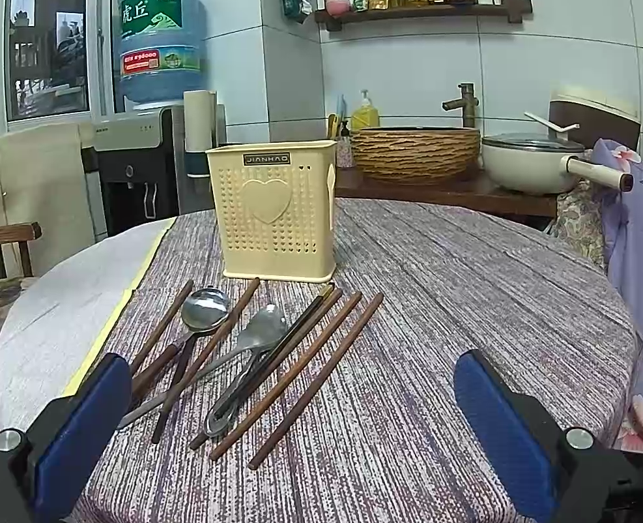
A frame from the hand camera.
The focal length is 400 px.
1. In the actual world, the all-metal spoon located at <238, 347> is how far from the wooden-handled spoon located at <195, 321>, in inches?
About 1.9 inches
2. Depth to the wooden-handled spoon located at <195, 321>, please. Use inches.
About 13.5 inches
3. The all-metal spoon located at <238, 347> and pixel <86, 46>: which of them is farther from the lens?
Pixel <86, 46>
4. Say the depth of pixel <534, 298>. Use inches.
About 15.1 inches
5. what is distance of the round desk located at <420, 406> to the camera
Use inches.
About 10.0 inches
